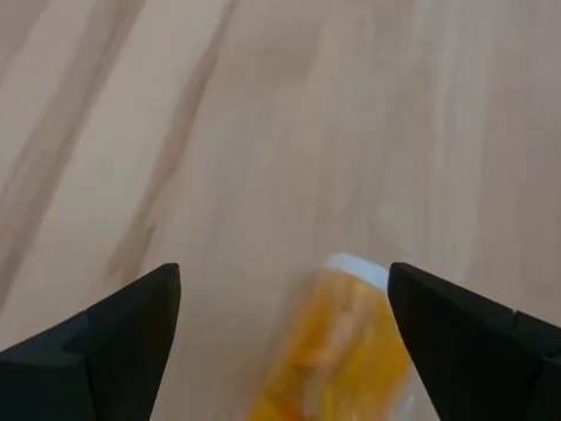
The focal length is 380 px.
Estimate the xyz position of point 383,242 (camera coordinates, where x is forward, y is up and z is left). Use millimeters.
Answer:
(173, -14, -45)

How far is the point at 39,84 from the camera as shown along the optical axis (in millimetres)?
170

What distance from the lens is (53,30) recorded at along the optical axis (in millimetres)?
179

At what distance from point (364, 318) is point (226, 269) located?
0.061m

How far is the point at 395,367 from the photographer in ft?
0.510

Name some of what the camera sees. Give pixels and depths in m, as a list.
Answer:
- orange bottle (340, 344): 0.156 m

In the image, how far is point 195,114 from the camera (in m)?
0.178

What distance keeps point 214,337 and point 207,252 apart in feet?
0.115

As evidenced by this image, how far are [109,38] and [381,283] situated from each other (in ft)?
0.578

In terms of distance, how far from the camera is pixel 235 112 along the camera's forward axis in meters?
0.181

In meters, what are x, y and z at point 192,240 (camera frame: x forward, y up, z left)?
(0.160, -0.013, 0.038)

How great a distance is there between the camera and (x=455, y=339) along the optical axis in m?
0.080

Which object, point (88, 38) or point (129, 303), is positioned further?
point (88, 38)

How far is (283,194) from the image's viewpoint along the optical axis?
0.565 feet

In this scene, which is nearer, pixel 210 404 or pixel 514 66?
pixel 210 404

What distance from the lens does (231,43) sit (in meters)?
0.192

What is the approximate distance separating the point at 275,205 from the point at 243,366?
69mm

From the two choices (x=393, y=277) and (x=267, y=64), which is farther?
(x=267, y=64)
